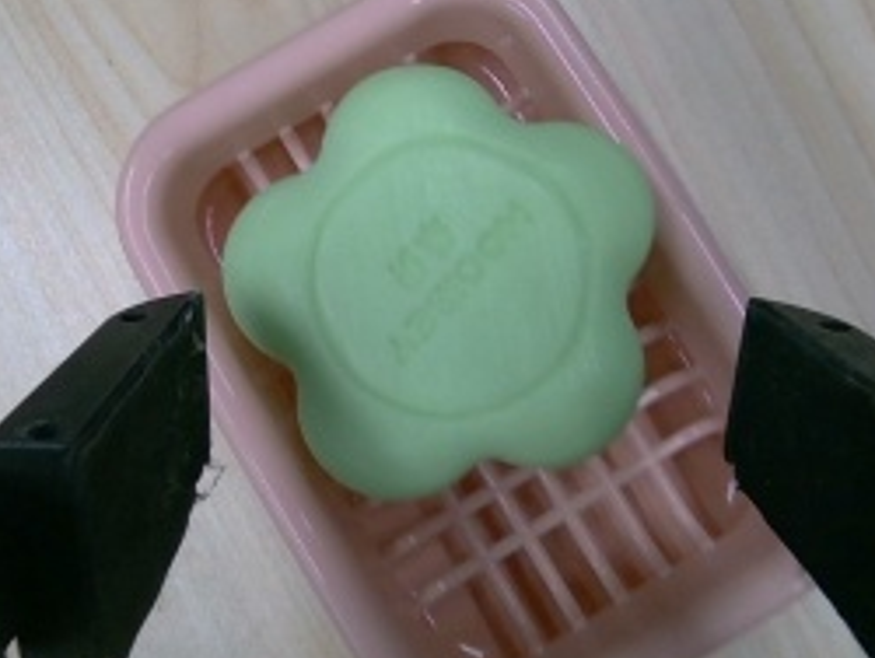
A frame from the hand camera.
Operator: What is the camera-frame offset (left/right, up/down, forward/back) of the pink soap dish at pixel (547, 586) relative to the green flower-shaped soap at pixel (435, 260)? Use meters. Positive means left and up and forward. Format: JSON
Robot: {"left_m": -0.023, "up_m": -0.059, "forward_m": 0.034}
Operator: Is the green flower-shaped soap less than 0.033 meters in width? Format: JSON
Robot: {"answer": false}
